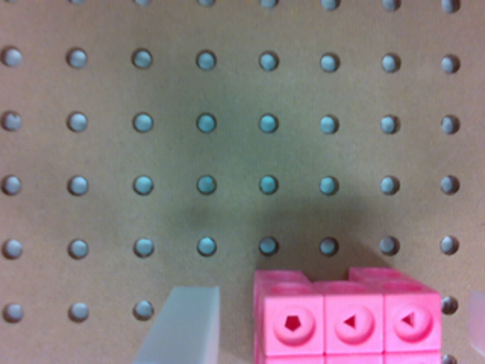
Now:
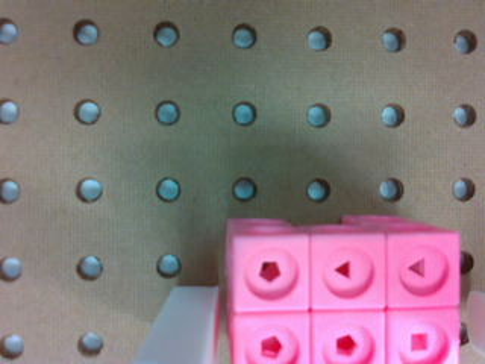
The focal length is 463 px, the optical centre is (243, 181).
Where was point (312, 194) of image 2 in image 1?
[324, 249]
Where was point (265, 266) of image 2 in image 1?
[289, 318]
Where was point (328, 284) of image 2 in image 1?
[338, 333]
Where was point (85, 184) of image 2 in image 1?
[140, 242]
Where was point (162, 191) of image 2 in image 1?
[202, 247]
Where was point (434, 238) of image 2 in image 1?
[420, 298]
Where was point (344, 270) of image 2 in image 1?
[351, 322]
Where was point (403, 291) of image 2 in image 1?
[397, 339]
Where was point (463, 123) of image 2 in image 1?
[448, 190]
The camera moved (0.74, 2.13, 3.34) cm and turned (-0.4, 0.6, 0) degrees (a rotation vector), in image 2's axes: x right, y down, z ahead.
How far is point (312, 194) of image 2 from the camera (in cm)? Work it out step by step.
In image 1: (324, 249)
Lens distortion: small
With the camera's turn undone = (324, 249) rotated by (0.4, -0.6, 0) degrees = (319, 246)
Shift in y = 246 − 194 = 52 px
Pixels from centre = 246 − 181 = 65 px
Depth = (focal length × move down − pixels from centre × move ahead) / shift = (463 × 2.13 − 65 × 3.34) / 52 = (986.19 − 217.1) / 52 = 769.09 / 52 = 14.8 cm
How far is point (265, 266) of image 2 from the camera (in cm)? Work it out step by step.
In image 1: (289, 318)
Lens distortion: small
With the camera's turn undone = (289, 318) rotated by (0.4, -0.6, 0) degrees = (284, 314)
Shift in y = 314 − 266 = 48 px
Pixels from centre = 314 − 181 = 133 px
Depth = (focal length × move down − pixels from centre × move ahead) / shift = (463 × 2.13 − 133 × 3.34) / 48 = (986.19 − 444.22) / 48 = 541.97 / 48 = 11.3 cm
